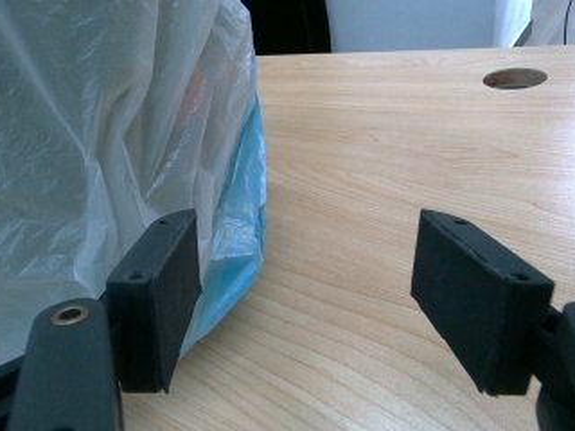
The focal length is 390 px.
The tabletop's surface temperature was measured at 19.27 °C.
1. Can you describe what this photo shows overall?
A crinkled, translucent plastic bag with a blue part stands on the left of a light wooden table. Two black gripper fingers reach in from the left and right sides, with bare tabletop between them. A round hole in the table can be seen toward the upper right.
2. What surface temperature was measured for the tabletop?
The tabletop's surface temperature was measured at 19.27 °C.
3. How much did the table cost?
The photo can't tell me what the table cost.
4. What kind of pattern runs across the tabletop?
Wood grain lines
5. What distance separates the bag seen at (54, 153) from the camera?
11.7 centimetres
